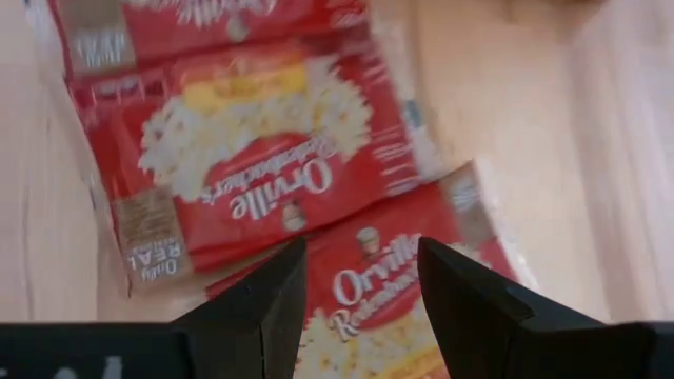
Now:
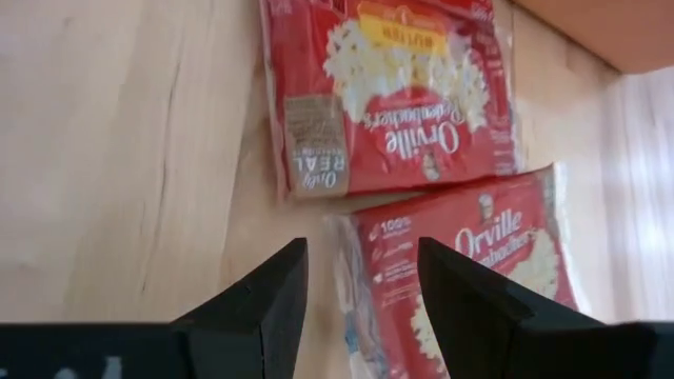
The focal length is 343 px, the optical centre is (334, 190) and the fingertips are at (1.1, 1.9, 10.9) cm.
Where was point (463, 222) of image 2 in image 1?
[340, 265]
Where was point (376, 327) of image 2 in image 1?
out of view
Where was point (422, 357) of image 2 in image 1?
out of view
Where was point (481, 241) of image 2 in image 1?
[371, 277]
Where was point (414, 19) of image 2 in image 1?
[255, 64]
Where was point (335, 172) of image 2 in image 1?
[173, 258]
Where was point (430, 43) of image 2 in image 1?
[280, 82]
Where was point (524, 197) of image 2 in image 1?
[423, 215]
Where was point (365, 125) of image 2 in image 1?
[204, 201]
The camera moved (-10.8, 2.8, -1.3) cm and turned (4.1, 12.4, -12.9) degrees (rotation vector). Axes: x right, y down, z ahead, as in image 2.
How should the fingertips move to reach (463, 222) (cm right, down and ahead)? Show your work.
Same point in image 1: (340, 265)
Lens distortion: small
With the camera's turn undone = (340, 265) rotated by (-4.1, -12.4, 12.9) degrees = (244, 284)
Parallax in x = 244 - 463 = -219 px
Pixels from centre = 244 - 334 = -90 px
Depth = (focal length · move right - pixels from centre · move ahead) / parallax = (343 · (-10.8) - (-90) · (-1.3)) / (-219) = (-3704.4 - 117) / (-219) = -3821.4 / (-219) = 17.4 cm
Right of the camera = (x - centre x) · depth / focal length = (463 - 334) · 17.4 / 343 = 6.5 cm
Down from the camera = (y - centre y) · depth / focal length = (222 - 190) · 17.4 / 343 = 1.6 cm
From the fingertips = (right, down, depth) - fingertips = (6.5, 1.6, 17.4) - (1.1, 1.9, 10.9) = (5.4, -0.3, 6.5) cm
Between the fingers? no
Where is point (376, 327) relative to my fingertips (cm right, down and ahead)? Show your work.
Same point in image 1: out of view, so can't triangulate
Depth ≈ 14.4 cm
Right of the camera = (x - centre x) · depth / focal length = (376 - 334) · 14.4 / 343 = 1.8 cm
Down from the camera = (y - centre y) · depth / focal length = (327 - 190) · 14.4 / 343 = 5.8 cm
From the fingertips = (right, down, depth) - fingertips = (1.8, 5.8, 14.4) - (1.1, 1.9, 10.9) = (0.7, 3.9, 3.5) cm
Between the fingers? no
